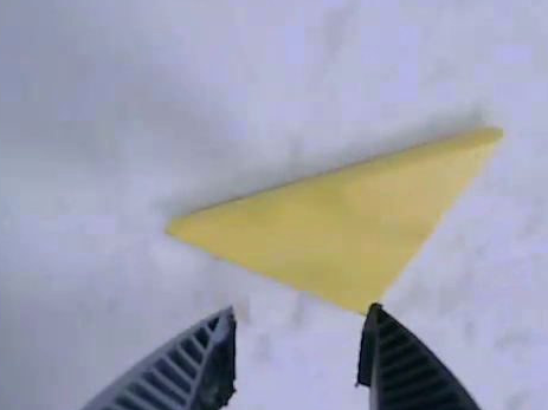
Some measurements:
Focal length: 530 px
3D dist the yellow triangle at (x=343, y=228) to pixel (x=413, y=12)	6.3 cm
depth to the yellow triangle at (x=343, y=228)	16.3 cm
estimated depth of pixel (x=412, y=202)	15.9 cm
